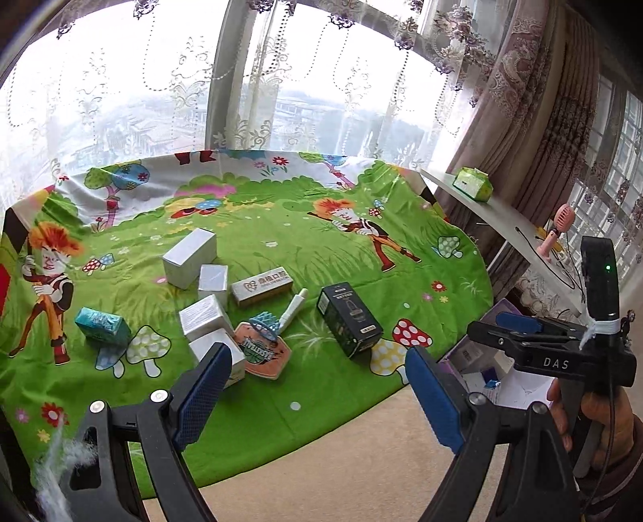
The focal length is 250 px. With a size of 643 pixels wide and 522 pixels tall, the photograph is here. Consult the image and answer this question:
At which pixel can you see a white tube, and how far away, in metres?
(293, 304), 0.299 metres

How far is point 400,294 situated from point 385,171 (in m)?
0.388

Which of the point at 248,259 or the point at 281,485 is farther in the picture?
the point at 248,259

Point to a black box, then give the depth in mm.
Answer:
(348, 318), 272 mm

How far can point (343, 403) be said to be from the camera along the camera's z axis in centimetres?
23.4

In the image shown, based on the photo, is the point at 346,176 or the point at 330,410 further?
the point at 346,176

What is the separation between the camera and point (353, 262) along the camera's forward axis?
1.360 feet

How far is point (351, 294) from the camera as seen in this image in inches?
11.79

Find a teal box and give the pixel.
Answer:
[102, 326]

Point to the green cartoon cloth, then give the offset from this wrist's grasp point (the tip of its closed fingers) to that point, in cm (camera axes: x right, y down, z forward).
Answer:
[281, 240], offset (-6.1, -9.8, 28.5)

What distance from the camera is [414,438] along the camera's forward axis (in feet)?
0.536

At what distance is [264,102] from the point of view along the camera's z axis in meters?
0.523

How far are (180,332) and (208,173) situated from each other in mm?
437

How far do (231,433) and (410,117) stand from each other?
3.163 feet

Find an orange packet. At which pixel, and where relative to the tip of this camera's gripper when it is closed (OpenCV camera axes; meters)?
(261, 349), offset (-0.057, 0.039, 0.113)

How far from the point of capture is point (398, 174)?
1.895 feet

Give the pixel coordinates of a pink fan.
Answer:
[558,229]

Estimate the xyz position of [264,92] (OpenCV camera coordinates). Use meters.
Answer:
(-0.137, -0.483, 0.505)

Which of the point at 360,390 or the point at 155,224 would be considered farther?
the point at 155,224

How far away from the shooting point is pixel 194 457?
158mm

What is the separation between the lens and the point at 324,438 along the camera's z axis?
18.8cm

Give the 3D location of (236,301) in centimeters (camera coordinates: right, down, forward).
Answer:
(-9.7, 2.9, 29.0)

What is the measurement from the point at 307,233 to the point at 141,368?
349 mm
